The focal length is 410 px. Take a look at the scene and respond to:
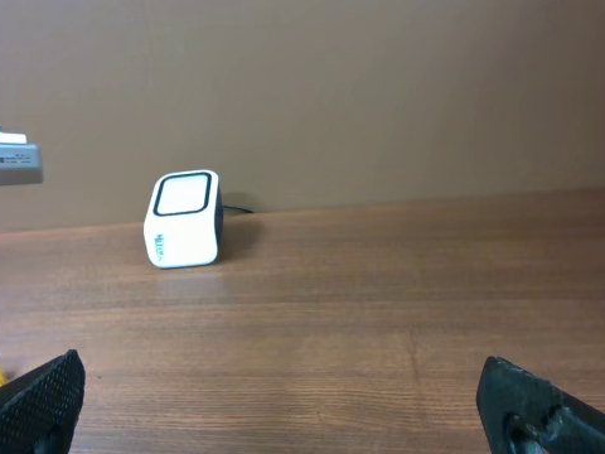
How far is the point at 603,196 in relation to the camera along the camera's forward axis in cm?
57.9

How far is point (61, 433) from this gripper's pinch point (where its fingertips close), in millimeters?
48

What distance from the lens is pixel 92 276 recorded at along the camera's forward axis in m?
0.510

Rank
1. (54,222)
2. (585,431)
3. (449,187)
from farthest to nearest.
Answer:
(54,222) > (449,187) > (585,431)

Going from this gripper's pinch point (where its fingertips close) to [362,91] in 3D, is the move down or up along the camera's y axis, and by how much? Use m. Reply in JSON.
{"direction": "up", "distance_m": 0.218}

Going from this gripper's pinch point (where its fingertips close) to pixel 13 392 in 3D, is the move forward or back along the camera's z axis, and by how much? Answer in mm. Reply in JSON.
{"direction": "back", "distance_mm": 25}

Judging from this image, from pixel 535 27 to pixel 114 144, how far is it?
59.1 cm

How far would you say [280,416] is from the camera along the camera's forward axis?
302 mm

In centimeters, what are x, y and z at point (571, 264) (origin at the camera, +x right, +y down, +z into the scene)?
(28.4, 3.9, 44.4)

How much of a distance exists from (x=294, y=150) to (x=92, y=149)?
1.012 ft

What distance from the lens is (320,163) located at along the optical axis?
0.603 meters

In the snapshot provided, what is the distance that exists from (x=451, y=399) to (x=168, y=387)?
22.4cm

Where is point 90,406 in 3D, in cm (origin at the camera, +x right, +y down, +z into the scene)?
(-17.4, 14.7, 32.4)

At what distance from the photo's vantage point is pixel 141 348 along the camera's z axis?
382 millimetres

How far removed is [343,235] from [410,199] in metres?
0.140

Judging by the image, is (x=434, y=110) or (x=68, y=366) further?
(x=434, y=110)

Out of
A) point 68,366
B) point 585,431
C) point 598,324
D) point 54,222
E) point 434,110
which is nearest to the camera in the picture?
point 585,431

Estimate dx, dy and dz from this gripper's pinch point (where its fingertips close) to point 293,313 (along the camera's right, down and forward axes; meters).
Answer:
(-0.005, 0.052, 0.317)

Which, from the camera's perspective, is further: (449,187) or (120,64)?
(449,187)

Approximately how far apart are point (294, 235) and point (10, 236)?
48.6 cm

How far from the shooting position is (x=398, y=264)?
1.554ft

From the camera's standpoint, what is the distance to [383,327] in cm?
38.1

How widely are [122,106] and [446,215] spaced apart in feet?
1.590

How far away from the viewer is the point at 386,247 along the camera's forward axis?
0.508m

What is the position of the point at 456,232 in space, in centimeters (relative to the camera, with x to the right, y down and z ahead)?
(19.5, 0.7, 52.8)

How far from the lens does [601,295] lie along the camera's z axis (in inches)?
15.52
